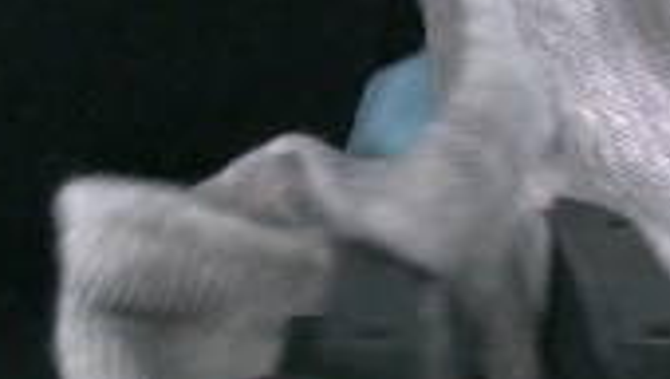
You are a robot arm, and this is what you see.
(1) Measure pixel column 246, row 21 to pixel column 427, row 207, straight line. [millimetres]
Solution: Around 31mm.
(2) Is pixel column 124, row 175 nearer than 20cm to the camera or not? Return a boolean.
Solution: True
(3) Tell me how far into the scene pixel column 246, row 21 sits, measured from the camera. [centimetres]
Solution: Roughly 9.8cm.
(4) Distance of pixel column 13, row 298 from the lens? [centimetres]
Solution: About 8.2cm from the camera.
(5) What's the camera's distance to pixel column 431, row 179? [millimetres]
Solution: 86mm or so.
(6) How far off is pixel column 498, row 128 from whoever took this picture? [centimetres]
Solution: Estimated at 8.6cm.
